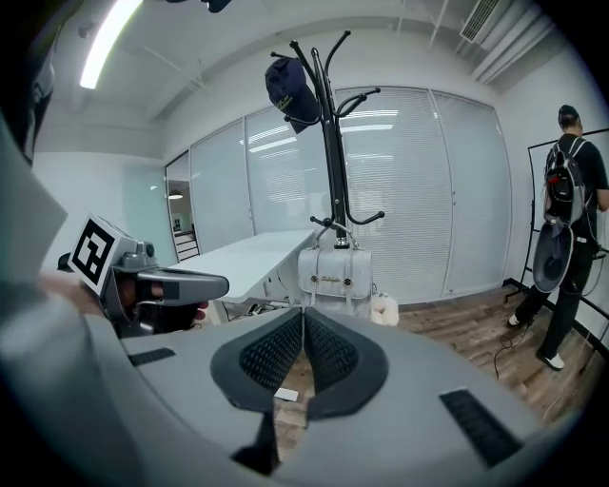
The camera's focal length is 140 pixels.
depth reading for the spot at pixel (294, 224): 1.52 meters
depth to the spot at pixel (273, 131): 1.38 meters
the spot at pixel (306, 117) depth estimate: 0.36 meters
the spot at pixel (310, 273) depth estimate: 0.37 meters
